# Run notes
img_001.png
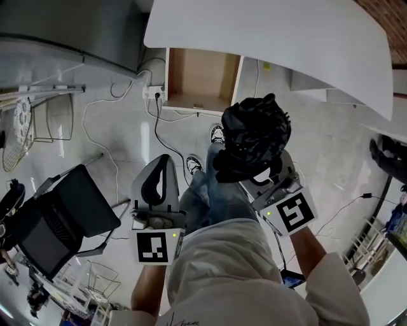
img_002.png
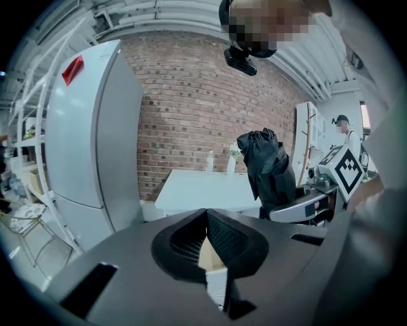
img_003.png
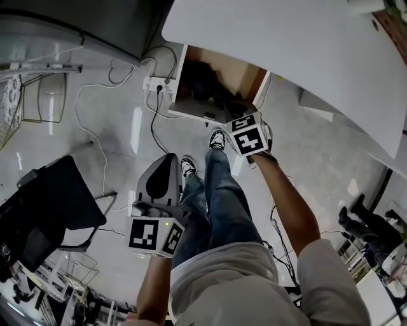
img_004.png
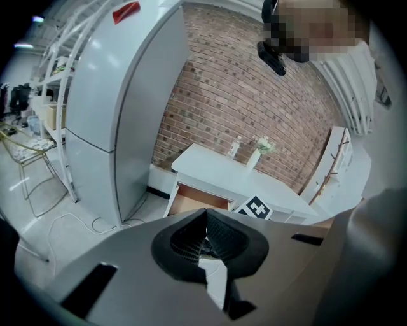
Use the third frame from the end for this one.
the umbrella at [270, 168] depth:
126 millimetres
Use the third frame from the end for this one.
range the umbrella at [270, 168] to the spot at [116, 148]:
714 millimetres
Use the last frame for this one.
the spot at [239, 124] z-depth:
830 millimetres
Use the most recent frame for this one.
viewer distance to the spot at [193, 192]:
478 millimetres
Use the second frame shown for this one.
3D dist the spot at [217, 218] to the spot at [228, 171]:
852 millimetres
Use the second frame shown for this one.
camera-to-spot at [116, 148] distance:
458 millimetres
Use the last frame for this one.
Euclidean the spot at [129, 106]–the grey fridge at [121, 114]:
59 millimetres
